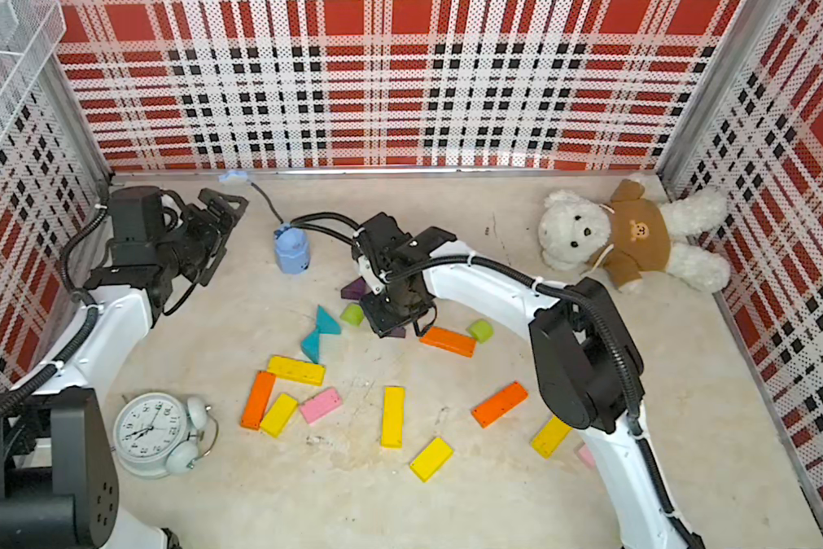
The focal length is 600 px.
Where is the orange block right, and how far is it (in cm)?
(491, 409), 90.8 cm
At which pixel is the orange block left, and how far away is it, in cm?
(262, 388), 93.5 cm
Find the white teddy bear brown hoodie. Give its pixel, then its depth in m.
(578, 234), 1.029 m
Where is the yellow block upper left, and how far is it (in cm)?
(307, 373), 94.2 cm
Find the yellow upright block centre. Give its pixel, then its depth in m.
(394, 434), 0.882 m
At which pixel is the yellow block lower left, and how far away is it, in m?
(283, 408), 0.909 m
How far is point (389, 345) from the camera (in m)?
0.98
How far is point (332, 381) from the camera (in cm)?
94.3
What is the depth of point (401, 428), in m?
0.89
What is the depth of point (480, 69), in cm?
110.6
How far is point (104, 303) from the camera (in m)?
0.60
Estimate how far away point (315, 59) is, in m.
1.08
